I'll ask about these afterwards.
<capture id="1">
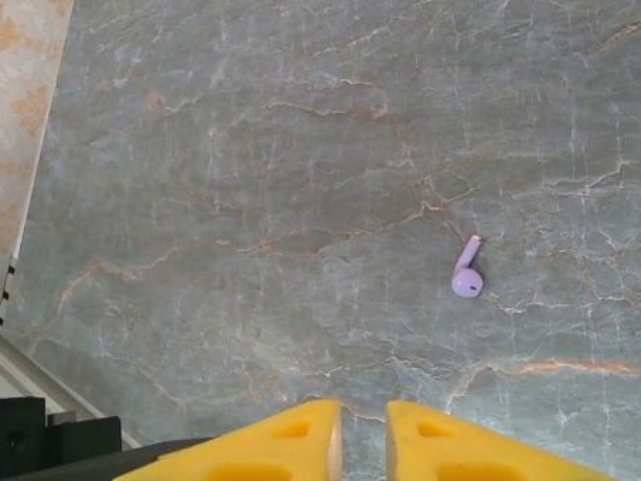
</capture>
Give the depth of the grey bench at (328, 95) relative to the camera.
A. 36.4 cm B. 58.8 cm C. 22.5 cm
A. 36.4 cm
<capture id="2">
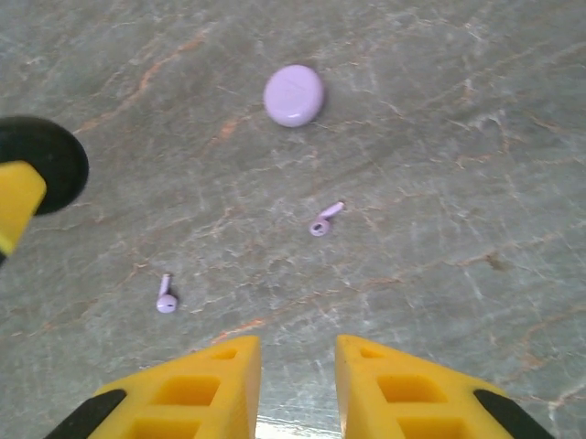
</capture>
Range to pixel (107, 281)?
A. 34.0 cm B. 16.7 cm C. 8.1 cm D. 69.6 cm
A. 34.0 cm
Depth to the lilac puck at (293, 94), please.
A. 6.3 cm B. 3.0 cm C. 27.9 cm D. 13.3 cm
C. 27.9 cm
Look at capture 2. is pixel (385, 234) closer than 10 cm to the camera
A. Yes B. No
B. No
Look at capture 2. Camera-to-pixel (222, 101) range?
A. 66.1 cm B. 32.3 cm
B. 32.3 cm
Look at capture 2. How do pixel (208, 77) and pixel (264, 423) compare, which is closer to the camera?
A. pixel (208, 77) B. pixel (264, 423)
B. pixel (264, 423)
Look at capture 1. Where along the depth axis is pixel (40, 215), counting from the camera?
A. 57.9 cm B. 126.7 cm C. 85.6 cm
A. 57.9 cm
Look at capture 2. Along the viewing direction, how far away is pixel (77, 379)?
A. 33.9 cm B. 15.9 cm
A. 33.9 cm
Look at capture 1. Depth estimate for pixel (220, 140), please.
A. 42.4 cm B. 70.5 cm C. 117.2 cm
A. 42.4 cm
